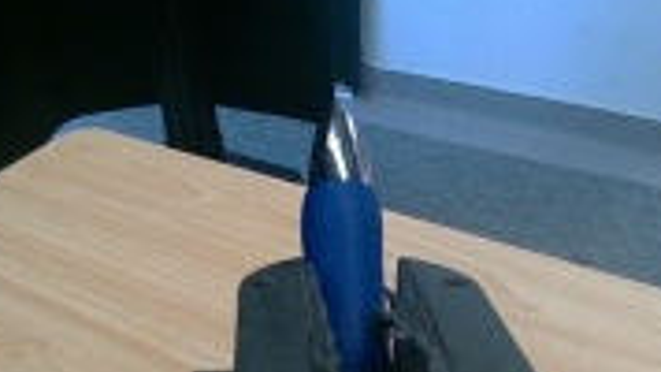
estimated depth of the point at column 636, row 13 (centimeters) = 168
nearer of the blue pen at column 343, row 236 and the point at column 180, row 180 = blue pen at column 343, row 236
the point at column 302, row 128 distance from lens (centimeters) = 189
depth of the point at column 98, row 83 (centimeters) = 147
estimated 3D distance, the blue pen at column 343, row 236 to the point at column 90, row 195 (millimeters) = 450
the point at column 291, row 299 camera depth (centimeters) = 9
